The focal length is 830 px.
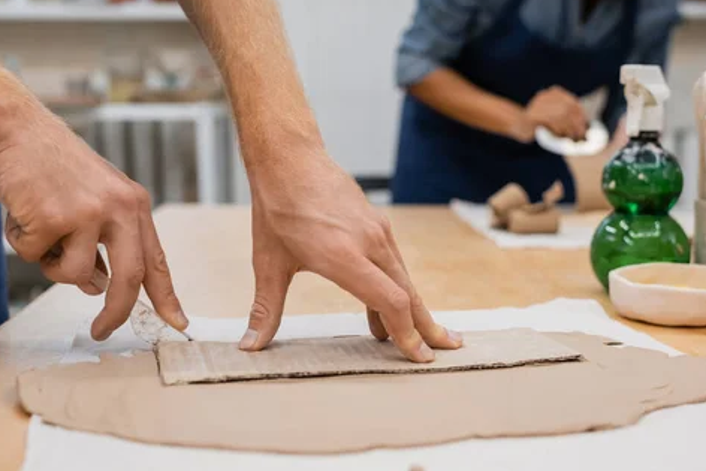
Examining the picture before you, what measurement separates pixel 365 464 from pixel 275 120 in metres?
0.36

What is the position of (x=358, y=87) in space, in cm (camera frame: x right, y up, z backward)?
(2, 53, -298)

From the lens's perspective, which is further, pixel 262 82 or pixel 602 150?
pixel 602 150

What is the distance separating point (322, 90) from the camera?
295 centimetres

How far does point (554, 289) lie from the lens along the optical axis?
1.04m

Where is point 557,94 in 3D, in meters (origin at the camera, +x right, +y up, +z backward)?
(0.43, 0.30, -1.75)

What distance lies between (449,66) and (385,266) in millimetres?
1373

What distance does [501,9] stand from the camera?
1.89 m

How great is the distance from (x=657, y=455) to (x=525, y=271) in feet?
1.98

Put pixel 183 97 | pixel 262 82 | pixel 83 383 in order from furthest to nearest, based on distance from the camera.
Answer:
pixel 183 97 → pixel 262 82 → pixel 83 383

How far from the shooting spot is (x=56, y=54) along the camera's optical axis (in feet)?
10.2

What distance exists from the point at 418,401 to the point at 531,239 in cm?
80

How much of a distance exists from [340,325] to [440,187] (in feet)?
4.12

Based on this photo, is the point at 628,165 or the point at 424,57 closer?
the point at 628,165

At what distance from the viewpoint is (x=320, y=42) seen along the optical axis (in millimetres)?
2927

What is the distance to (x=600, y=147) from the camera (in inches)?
79.6

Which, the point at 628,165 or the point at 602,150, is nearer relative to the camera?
the point at 628,165

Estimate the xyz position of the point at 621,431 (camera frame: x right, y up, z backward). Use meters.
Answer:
(0.18, -0.13, -0.58)

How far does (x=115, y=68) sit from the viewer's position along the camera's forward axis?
10.1 feet

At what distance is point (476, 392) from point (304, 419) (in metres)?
0.14

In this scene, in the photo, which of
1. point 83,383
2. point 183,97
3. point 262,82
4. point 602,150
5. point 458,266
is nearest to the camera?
point 83,383

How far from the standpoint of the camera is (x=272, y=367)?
663 millimetres

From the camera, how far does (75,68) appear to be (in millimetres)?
3123
